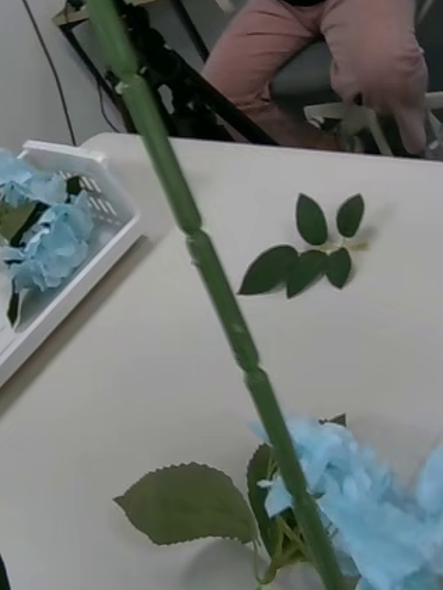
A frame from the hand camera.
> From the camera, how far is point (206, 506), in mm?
363 mm
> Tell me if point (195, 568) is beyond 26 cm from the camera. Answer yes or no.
yes
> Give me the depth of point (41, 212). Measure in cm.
70.4 cm
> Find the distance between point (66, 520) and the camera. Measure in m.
0.490 m
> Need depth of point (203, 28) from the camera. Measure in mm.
1792 mm
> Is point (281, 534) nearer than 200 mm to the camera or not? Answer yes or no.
no
